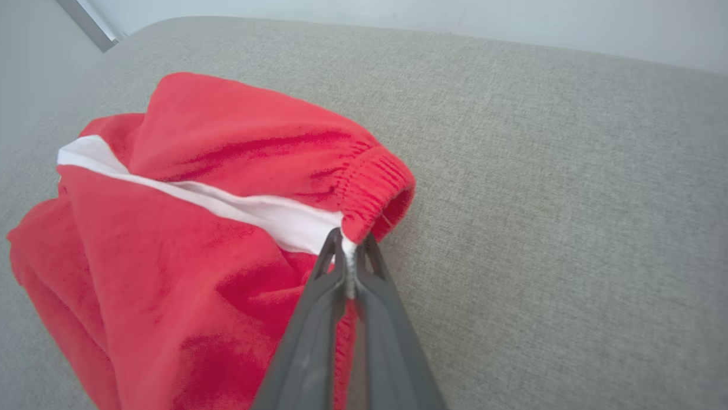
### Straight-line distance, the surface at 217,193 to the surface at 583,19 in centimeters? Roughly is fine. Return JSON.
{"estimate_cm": 44}

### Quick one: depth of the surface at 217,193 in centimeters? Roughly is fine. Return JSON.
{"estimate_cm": 15}

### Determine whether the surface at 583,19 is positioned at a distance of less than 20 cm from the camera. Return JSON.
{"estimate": false}

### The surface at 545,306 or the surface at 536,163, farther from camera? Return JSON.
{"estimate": "surface at 536,163"}

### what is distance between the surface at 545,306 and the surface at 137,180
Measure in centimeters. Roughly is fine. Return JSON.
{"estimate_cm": 21}

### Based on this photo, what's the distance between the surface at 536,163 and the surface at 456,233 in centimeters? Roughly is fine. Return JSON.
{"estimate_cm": 7}

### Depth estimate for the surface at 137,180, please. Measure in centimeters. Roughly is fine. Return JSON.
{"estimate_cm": 15}

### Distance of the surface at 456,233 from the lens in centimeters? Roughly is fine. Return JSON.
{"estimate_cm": 15}

